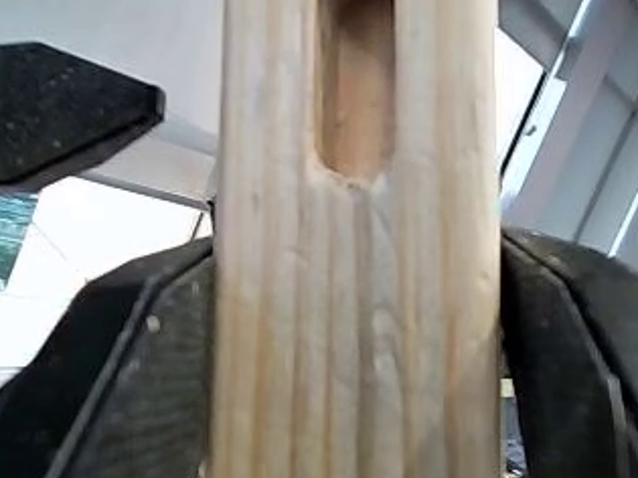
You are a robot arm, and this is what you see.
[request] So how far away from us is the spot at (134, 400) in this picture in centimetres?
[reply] Approx. 6.7 centimetres.
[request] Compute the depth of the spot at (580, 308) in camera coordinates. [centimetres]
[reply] Approx. 6.7 centimetres.
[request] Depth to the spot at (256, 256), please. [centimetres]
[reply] Approx. 8.6 centimetres.
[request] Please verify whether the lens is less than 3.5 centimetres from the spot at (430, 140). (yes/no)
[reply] No.
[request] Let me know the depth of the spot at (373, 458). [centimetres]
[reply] Approx. 8.1 centimetres.
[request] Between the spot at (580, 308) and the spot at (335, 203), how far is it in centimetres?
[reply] Approx. 3.4 centimetres.
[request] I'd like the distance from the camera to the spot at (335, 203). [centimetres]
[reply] Approx. 8.4 centimetres.
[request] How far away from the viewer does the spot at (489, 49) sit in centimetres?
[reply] Approx. 8.4 centimetres.
